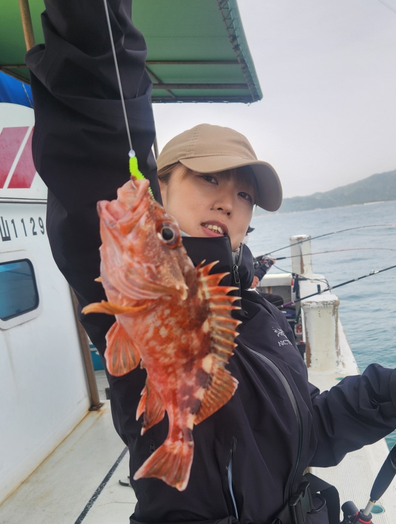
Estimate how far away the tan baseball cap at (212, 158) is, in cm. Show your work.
Edge pixels: (159, 154), (282, 195)
True span ≈ 21.9 cm
Span in pixels = √((282 − 159)² + (195 − 154)²) = 130 px
Focal length ≈ 350 px
Depth = focal length × true span / span in pixels = 350 × 21.9 / 130 = 59.0 cm
